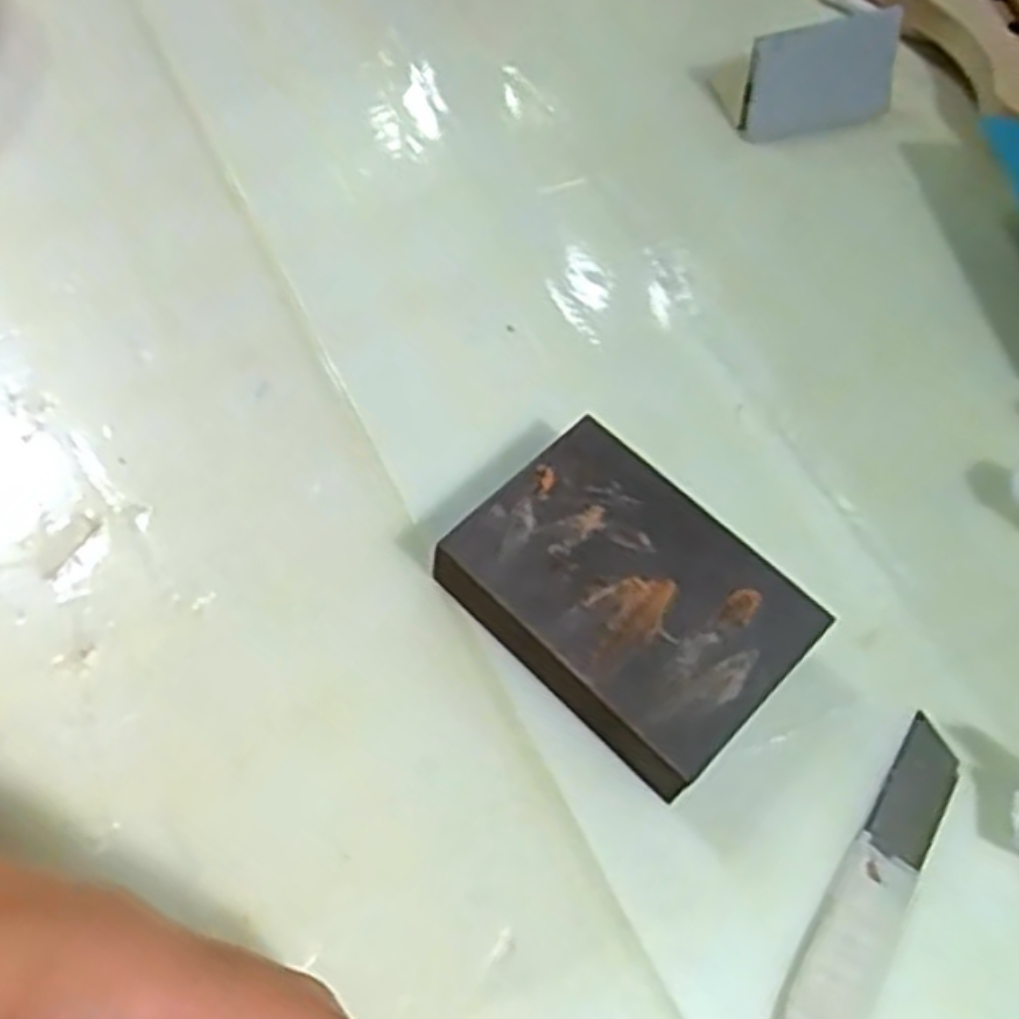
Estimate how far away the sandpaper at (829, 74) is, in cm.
42.8
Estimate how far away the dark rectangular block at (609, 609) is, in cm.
31.0
